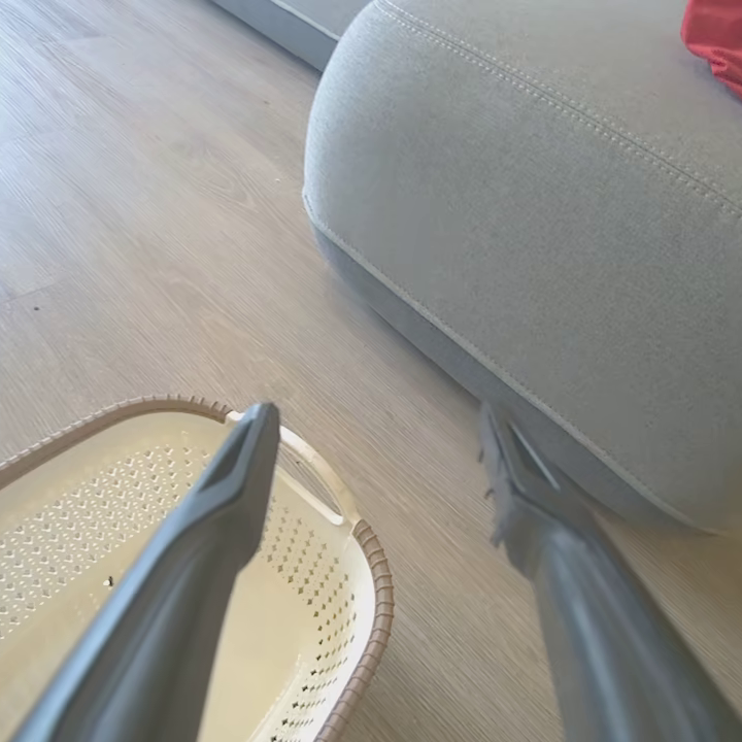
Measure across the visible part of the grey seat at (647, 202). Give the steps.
Real span ≈ 31.2 cm
Edge pixels: (519, 413), (720, 85)
Apparent span = √((720 - 519)² + (413 - 85)²) = 385 px
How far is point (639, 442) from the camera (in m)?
0.41
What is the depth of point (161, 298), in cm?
59.1
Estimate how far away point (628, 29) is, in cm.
41.4
